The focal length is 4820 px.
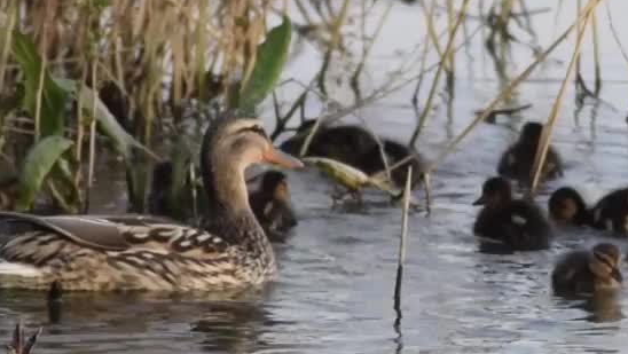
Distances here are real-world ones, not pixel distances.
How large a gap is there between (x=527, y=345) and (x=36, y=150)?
9.24ft

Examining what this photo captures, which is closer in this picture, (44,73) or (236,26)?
(44,73)

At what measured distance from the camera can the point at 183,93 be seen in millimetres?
17709

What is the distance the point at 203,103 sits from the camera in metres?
18.2

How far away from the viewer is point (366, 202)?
16391 mm

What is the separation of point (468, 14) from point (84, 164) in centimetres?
685

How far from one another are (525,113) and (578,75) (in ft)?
0.88

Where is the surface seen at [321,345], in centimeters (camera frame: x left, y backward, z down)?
(-2, -1223, 43)

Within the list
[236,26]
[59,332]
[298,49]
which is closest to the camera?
[59,332]

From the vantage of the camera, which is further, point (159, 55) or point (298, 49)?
point (298, 49)

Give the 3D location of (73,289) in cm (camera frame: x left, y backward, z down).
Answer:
(70, -1398, 33)

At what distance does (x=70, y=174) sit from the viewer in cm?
1522

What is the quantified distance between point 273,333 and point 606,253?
1.48 m

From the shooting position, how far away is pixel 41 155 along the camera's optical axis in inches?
573

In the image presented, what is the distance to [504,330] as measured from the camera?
12.6 m

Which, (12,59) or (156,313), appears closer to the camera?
(156,313)

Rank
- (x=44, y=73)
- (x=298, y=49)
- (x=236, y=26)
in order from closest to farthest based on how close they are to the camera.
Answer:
(x=44, y=73)
(x=236, y=26)
(x=298, y=49)

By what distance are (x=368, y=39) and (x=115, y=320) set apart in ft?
28.2

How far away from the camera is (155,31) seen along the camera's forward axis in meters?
16.9

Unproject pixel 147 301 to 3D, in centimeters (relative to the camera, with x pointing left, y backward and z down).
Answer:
(48, -1388, 36)

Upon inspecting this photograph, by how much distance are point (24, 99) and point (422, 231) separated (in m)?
1.35

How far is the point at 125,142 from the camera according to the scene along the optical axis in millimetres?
15381

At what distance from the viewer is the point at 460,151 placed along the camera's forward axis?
18056mm
